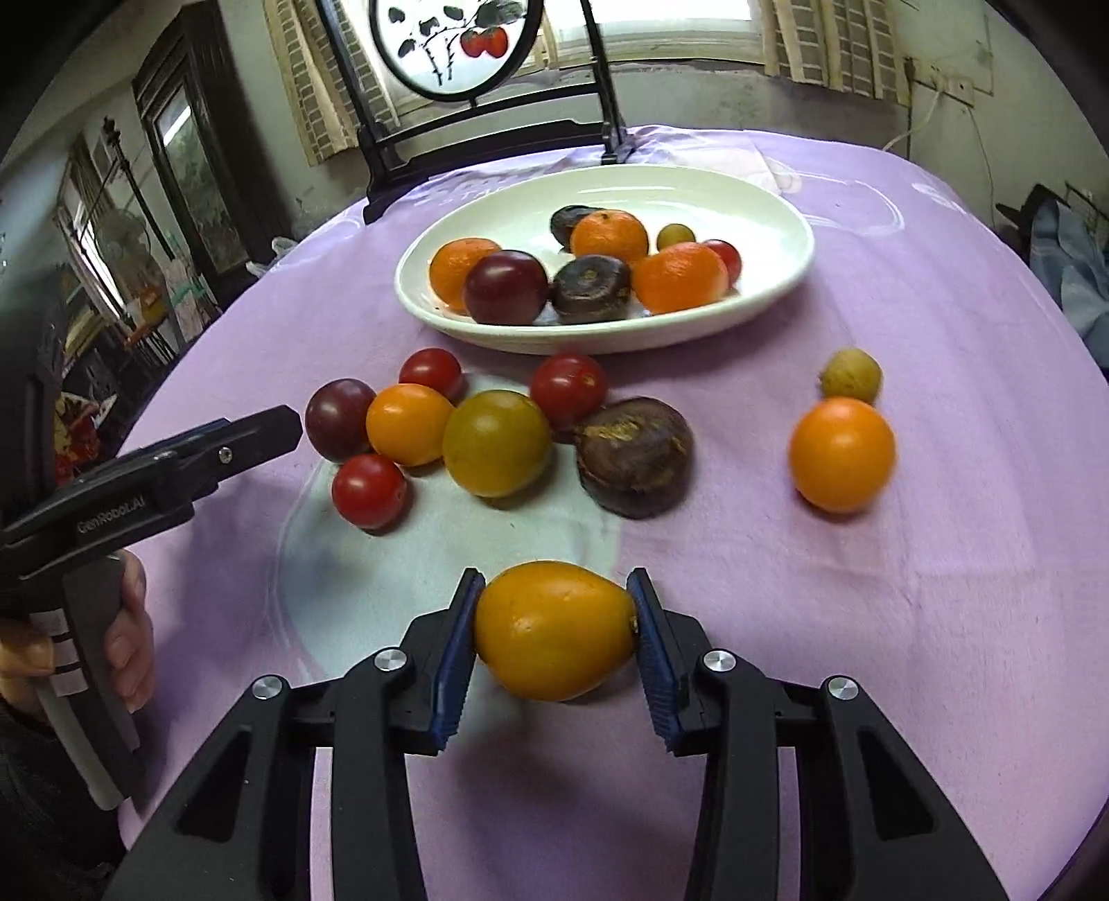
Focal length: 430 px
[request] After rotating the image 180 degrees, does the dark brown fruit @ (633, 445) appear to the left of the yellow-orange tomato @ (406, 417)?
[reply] yes
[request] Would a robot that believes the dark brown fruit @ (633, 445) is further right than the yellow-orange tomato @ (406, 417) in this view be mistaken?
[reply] no
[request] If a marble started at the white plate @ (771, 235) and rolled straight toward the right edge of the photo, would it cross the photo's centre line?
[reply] no
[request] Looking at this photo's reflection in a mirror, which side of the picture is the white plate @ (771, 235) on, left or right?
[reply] left
